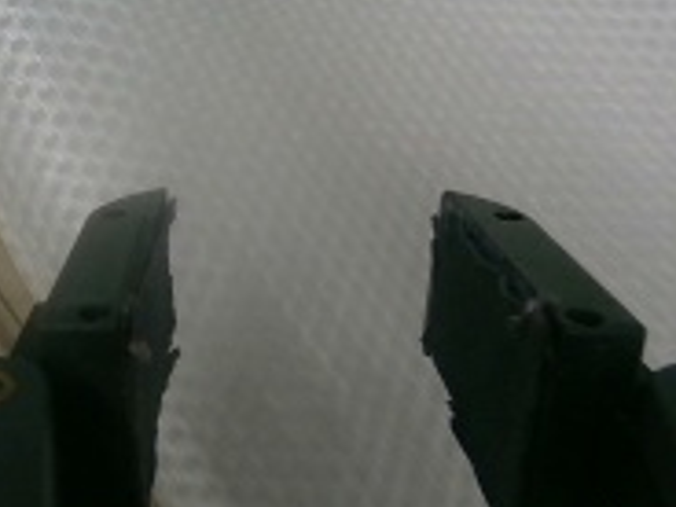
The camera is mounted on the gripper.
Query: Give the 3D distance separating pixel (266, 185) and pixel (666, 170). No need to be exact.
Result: About 8 cm
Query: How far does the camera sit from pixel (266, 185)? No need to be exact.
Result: About 15 cm
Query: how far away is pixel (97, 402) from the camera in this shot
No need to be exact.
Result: About 7 cm
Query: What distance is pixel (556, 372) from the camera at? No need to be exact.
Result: About 8 cm
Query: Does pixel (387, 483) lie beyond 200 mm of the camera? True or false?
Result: False
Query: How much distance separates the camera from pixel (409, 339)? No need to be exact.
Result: About 15 cm
